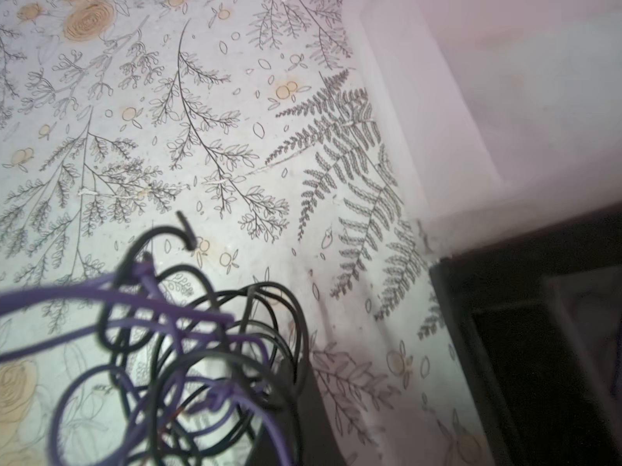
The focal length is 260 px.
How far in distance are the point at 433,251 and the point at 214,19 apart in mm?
194

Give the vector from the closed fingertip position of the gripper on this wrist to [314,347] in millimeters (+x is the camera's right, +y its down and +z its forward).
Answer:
(6, -5, 13)

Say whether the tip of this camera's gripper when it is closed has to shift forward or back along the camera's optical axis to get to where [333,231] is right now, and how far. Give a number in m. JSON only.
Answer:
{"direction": "forward", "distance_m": 0.028}

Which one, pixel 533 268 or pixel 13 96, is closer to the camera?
pixel 533 268

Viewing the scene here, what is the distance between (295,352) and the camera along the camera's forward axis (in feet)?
0.35

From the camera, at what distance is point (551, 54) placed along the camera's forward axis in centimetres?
14.6

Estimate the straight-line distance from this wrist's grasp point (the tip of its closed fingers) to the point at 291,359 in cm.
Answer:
0.7

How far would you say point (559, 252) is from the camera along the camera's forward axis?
6.4 centimetres

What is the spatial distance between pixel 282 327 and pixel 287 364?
23 mm

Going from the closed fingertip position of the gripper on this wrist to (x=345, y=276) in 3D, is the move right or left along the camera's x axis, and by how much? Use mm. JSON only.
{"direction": "right", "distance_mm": 20}

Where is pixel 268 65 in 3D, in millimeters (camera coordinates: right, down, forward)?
(-26, -96, 156)

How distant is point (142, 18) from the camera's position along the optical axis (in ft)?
0.57

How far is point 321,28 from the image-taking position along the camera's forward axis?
163 mm

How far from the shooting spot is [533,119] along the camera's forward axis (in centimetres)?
13.5

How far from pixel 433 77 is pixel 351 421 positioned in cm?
12.1

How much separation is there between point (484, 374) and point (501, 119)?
0.12m

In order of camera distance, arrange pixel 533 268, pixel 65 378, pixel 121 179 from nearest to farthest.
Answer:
pixel 533 268, pixel 65 378, pixel 121 179

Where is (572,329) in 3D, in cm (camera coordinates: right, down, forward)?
(6.2, 2.1, 6.6)

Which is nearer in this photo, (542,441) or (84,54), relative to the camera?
(542,441)

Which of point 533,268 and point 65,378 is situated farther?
point 65,378

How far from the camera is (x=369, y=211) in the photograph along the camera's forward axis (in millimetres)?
126

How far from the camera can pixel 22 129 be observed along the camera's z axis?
0.15 meters

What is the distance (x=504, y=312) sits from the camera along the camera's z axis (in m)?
0.07

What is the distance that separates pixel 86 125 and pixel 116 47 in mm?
60

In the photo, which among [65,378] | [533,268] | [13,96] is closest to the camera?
[533,268]

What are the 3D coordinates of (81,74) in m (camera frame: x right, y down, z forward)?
(-0.152, -0.098, 0.162)

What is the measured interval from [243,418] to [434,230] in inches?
3.74
